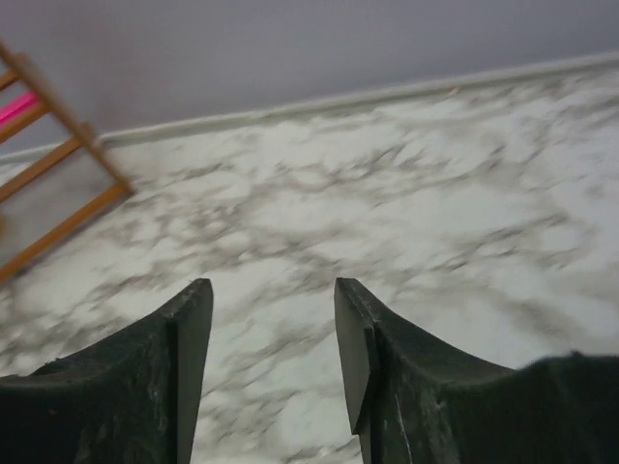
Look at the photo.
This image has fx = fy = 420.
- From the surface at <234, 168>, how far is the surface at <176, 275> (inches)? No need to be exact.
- roughly 6 inches
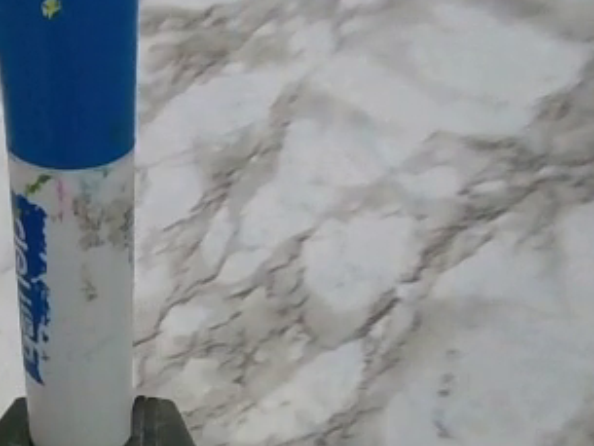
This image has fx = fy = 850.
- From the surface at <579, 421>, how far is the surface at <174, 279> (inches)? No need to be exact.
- roughly 8 inches
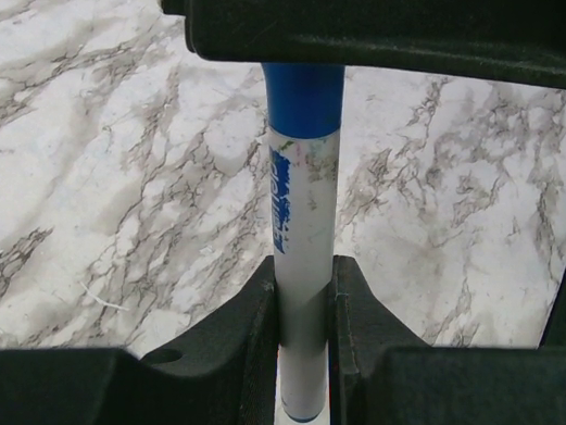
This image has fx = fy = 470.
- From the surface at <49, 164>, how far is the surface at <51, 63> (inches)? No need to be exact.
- roughly 4 inches
